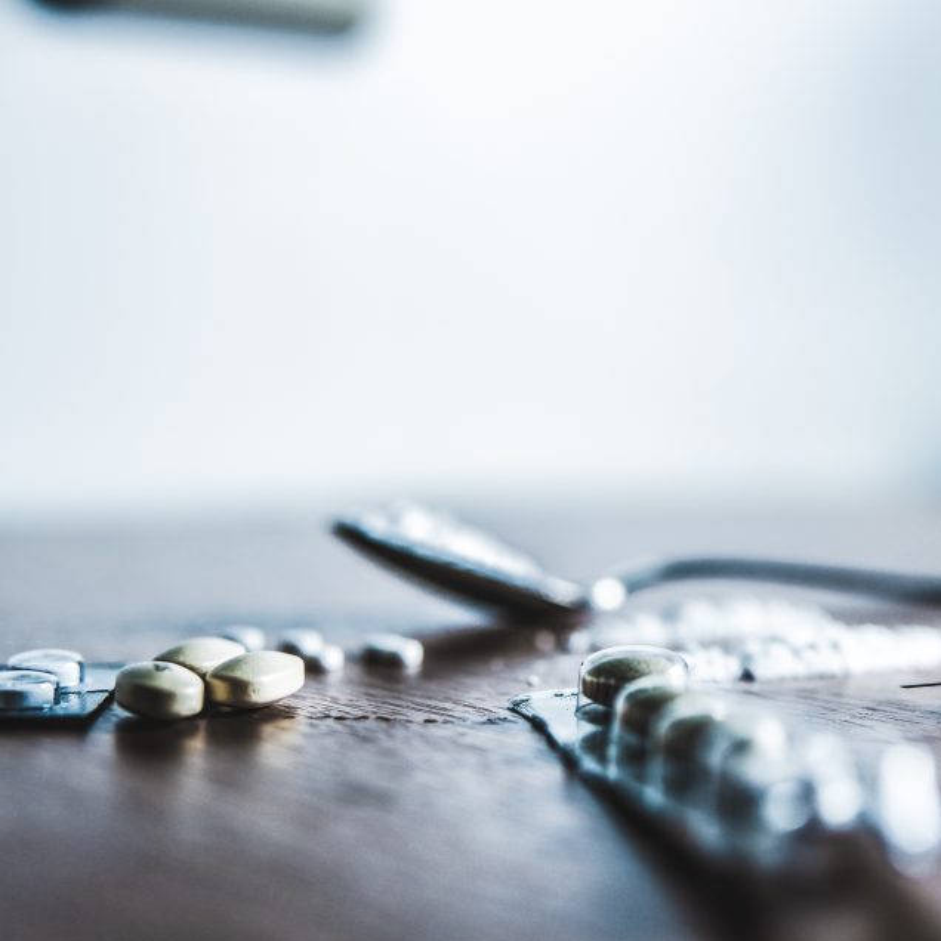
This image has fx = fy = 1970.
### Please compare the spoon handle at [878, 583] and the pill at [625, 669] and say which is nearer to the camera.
Between the spoon handle at [878, 583] and the pill at [625, 669], the one closer to the camera is the pill.

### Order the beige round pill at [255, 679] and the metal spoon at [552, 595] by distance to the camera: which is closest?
Measured from the camera, the closer of the beige round pill at [255, 679] and the metal spoon at [552, 595] is the beige round pill.

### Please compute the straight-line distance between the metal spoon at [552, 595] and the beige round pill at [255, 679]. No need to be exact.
The straight-line distance between the metal spoon at [552, 595] and the beige round pill at [255, 679] is 8 cm.

